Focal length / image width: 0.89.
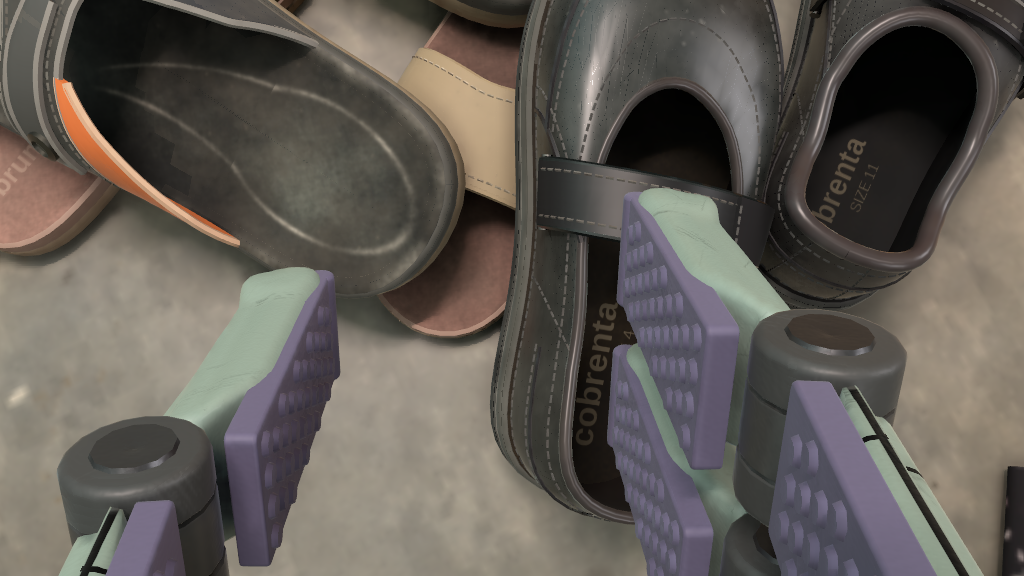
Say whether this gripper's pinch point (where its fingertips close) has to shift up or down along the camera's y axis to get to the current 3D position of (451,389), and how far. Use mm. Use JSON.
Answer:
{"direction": "down", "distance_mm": 29}

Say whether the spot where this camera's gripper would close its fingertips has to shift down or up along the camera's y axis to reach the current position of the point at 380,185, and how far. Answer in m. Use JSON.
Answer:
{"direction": "up", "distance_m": 0.049}

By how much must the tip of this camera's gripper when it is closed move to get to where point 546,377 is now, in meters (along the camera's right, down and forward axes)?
(0.016, 0.017, 0.171)

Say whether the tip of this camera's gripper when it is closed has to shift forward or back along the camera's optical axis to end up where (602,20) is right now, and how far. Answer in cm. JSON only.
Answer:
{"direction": "forward", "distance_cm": 17.3}

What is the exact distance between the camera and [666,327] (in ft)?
0.368

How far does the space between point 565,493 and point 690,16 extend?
0.164 m

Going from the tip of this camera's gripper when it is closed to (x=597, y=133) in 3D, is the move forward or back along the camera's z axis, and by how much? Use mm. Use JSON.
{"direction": "forward", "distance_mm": 168}

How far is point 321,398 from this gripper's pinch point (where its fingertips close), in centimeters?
2.3

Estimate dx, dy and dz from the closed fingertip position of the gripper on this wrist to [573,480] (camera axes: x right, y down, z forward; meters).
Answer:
(0.024, 0.048, 0.156)

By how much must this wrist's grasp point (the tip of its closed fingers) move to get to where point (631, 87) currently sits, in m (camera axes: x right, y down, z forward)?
(0.044, -0.079, 0.171)

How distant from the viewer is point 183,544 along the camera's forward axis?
92 millimetres

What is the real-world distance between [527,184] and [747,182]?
0.252 ft

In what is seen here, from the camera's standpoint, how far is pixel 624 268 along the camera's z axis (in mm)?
140

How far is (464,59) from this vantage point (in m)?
0.378

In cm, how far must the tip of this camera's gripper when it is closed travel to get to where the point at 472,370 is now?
24.4

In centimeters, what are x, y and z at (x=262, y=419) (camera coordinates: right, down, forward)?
(-2.8, 1.5, 10.1)

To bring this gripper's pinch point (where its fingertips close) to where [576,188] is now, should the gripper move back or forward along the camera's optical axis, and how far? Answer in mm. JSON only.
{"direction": "forward", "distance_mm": 164}

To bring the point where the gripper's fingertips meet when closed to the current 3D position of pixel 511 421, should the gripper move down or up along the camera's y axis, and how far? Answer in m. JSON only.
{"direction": "down", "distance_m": 0.036}

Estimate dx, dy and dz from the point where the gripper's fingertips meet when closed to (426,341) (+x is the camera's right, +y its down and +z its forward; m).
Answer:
(-0.030, 0.010, 0.245)
